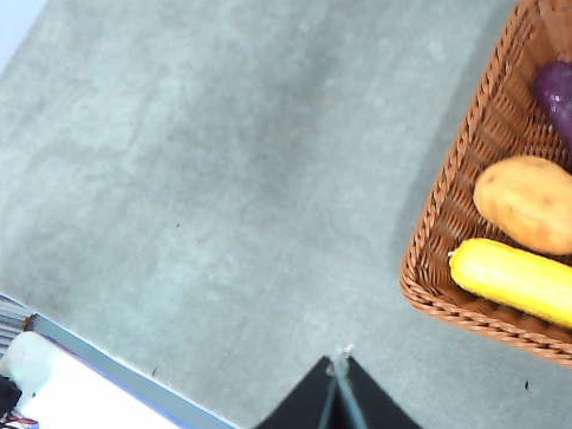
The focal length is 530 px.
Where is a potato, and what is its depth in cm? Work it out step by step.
Position in the image: (527, 195)
Endpoints: (511, 238), (562, 169)
Size in pixels = sqrt((562 - 511)^2 + (238 - 169)^2) = 86 px
Actual size: about 5.7 cm
Depth = focal length * actual size / size in pixels = 530 * 5.7 / 86 = 35.1 cm
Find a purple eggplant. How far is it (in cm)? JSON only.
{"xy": [564, 93], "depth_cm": 39.9}
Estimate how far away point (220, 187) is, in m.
0.572
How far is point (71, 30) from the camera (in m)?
0.779
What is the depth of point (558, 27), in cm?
44.0
